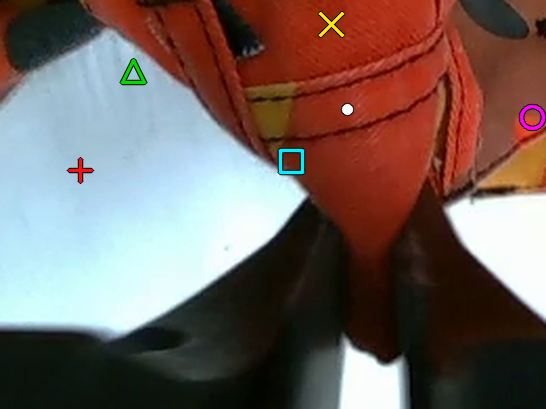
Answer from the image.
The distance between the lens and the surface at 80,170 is two hundred twenty millimetres.
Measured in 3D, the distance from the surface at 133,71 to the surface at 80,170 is thirty-one millimetres.
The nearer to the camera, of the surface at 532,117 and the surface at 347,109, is the surface at 347,109.
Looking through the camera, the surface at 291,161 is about one hundred thirteen millimetres away.
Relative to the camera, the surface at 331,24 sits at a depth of one hundred two millimetres.
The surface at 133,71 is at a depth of two hundred six millimetres.
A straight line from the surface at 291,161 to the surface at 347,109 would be eleven millimetres long.
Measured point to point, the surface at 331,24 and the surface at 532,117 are eighty-eight millimetres apart.
